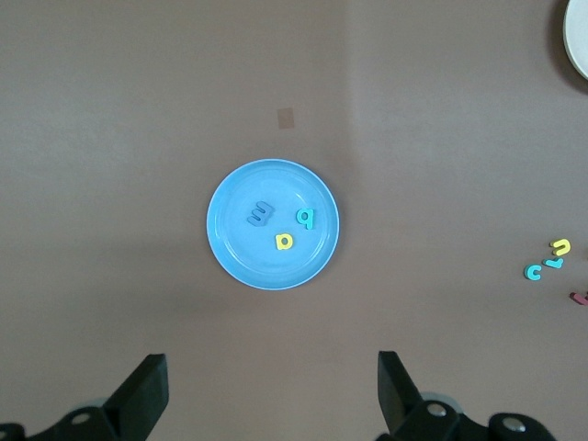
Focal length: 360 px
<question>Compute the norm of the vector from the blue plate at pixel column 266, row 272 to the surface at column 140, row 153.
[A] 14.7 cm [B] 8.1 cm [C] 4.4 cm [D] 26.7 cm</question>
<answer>D</answer>
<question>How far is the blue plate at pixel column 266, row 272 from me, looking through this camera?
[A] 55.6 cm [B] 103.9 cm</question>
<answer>A</answer>
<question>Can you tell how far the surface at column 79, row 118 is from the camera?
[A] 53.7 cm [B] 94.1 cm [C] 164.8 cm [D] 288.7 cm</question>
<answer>A</answer>
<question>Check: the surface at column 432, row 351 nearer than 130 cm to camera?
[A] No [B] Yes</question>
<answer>B</answer>
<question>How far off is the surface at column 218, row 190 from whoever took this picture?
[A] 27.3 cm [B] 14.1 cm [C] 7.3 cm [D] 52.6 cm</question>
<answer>D</answer>
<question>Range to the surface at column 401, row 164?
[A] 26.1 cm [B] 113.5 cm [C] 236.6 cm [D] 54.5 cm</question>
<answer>D</answer>
